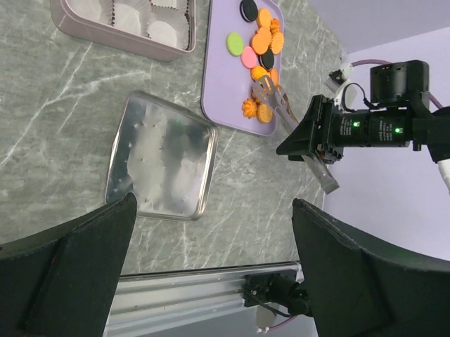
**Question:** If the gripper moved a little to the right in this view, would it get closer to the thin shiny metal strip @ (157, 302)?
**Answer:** No

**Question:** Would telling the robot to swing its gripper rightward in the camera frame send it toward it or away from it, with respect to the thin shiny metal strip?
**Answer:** Away from it

